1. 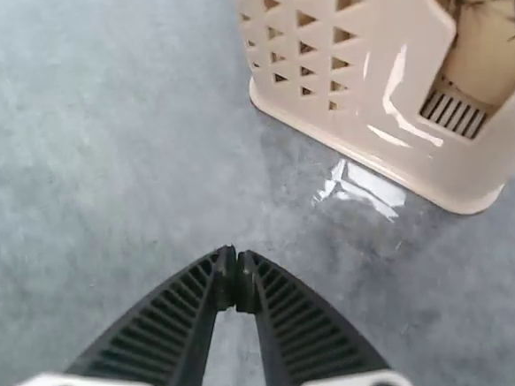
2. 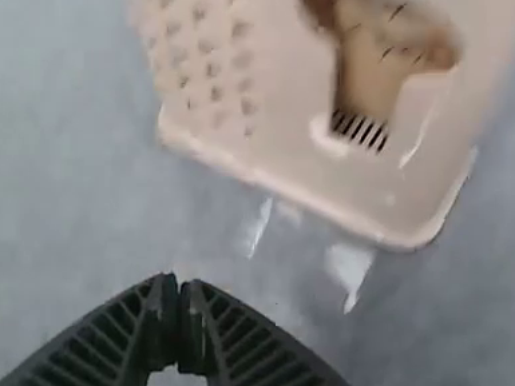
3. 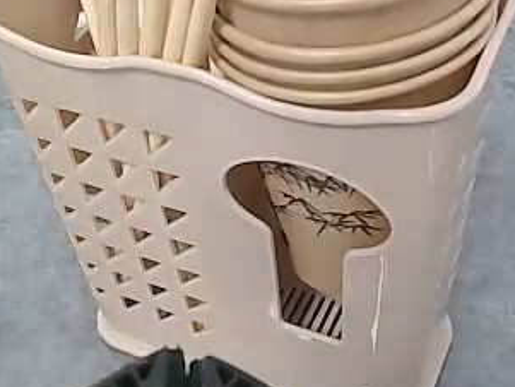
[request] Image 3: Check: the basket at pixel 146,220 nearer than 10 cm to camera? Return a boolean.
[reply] false
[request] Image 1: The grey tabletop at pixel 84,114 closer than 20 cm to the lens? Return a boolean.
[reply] false
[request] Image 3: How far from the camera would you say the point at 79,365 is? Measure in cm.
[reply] 32.4 cm.
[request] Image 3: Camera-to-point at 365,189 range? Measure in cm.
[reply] It's 20.3 cm away.
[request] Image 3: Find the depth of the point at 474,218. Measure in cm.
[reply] Maybe 37.2 cm.
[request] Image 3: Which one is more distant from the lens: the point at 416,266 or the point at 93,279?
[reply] I'd go with the point at 93,279.
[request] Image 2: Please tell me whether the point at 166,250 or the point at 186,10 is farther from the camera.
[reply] The point at 166,250, by depth.
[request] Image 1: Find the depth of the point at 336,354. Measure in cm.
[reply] 8.6 cm, roughly.
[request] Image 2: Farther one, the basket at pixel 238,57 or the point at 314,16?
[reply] The basket at pixel 238,57 sits farther back.
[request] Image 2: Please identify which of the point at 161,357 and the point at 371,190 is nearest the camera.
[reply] It looks like the point at 161,357 is nearer.
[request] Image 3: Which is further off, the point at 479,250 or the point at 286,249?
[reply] the point at 479,250
